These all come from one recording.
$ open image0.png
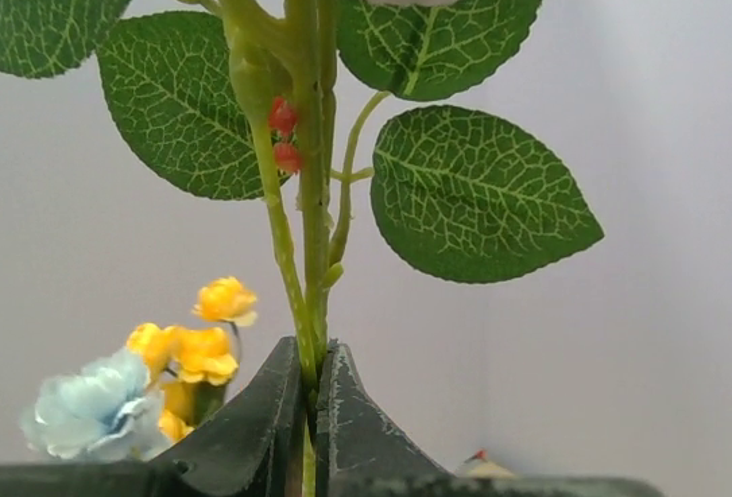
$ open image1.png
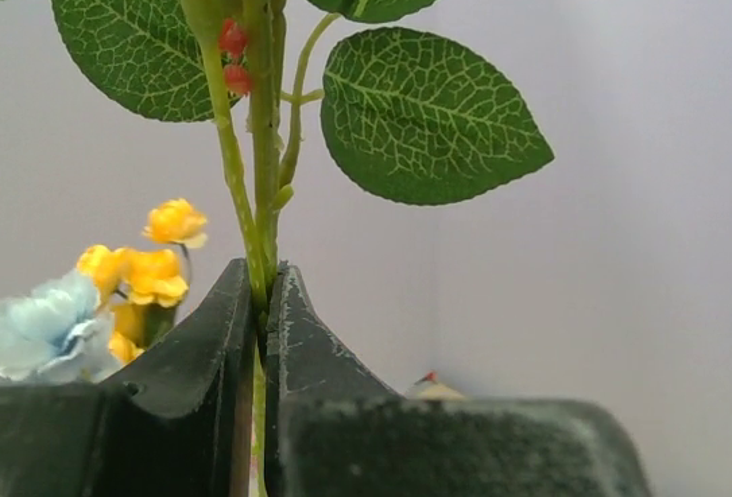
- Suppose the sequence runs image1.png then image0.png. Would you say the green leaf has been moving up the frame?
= no
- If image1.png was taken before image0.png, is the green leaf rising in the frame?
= no
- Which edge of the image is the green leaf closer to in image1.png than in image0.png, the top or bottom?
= top
